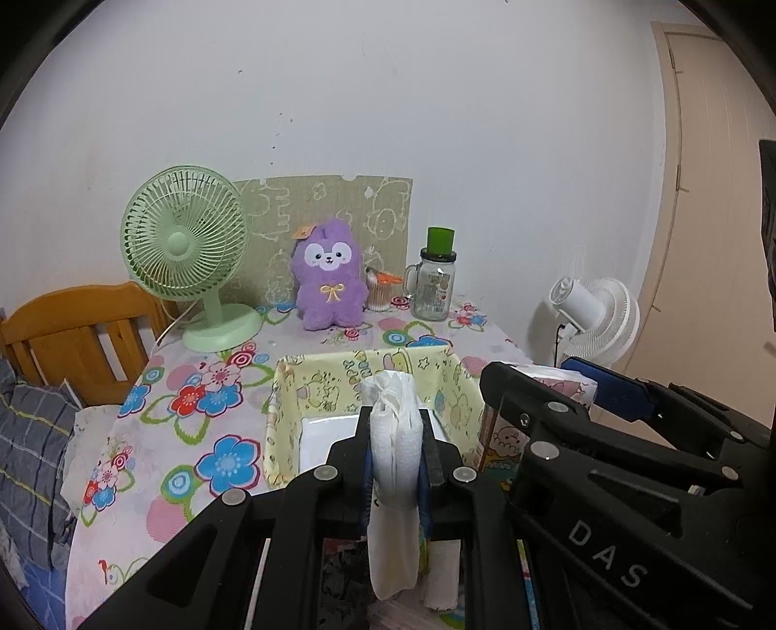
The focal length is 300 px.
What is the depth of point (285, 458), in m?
0.22
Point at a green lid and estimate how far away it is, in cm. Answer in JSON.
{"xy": [440, 237], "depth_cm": 53.7}
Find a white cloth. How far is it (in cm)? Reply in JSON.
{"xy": [394, 420], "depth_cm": 9.8}
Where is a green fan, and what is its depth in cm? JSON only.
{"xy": [184, 226], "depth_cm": 32.3}
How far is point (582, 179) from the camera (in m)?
0.68
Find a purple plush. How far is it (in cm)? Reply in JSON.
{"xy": [327, 261], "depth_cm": 54.1}
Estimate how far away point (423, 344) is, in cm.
53.4
